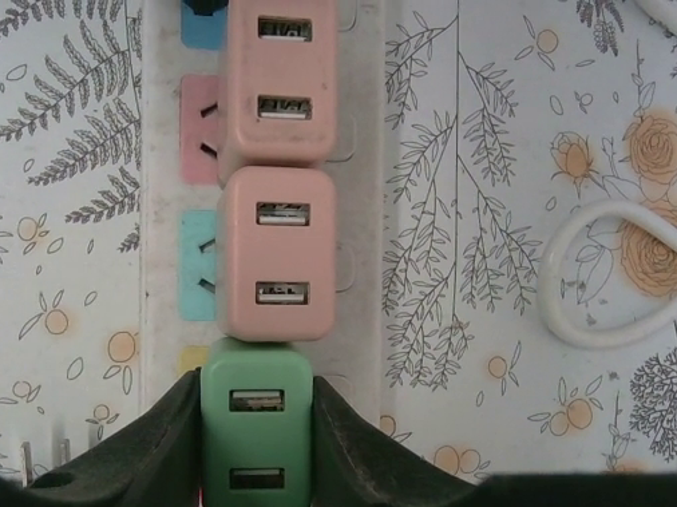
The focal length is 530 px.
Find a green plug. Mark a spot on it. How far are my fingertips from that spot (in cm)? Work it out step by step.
Where the fingertips would meet: pixel (256, 386), depth ≈ 14.9 cm
Green plug: pixel (254, 384), depth ≈ 12.0 cm
Ahead = object depth - fingertip depth = 12.0 - 14.9 = -2.9 cm
Right of the fingertips ≈ 0.0 cm
Down from the fingertips ≈ -0.4 cm
Distance = √(ahead² + right² + down²) = √((-2.9)² + 0.0² + (-0.4)²) = 2.9 cm
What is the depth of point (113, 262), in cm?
18.8
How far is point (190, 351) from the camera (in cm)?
16.2
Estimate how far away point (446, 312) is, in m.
0.207
